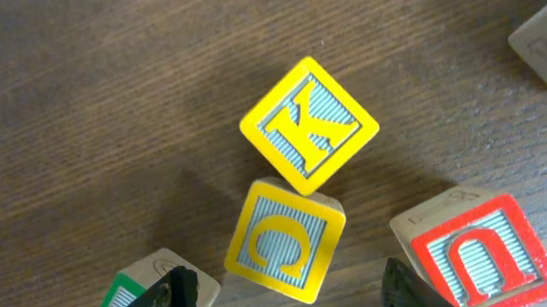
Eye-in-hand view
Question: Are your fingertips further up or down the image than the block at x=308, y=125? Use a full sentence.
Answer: In the image, the fingertips appear further down.

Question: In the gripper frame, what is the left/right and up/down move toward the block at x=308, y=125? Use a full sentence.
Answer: To center the block at x=308, y=125 on the tool axis, the gripper moves 1.0 centimeters right and 4.4 centimeters up.

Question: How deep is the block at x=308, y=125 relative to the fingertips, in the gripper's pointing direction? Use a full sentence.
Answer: For the fingertips to be even with the block at x=308, y=125, the arm must advance 1.7 centimeters.

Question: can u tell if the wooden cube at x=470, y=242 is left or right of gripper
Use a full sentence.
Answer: To bring the tool in line with the wooden cube at x=470, y=242, nudge it right.

